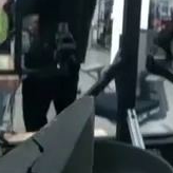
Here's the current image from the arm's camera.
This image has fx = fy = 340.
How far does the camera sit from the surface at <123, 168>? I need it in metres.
about 0.431 m

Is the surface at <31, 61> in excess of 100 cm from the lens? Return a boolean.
true

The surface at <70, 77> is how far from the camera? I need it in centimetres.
about 195.0 cm

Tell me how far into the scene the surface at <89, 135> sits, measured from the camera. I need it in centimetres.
about 9.0 cm

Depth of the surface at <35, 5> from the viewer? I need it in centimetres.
about 193.7 cm

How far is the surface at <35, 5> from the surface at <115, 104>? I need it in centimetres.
about 123.5 cm

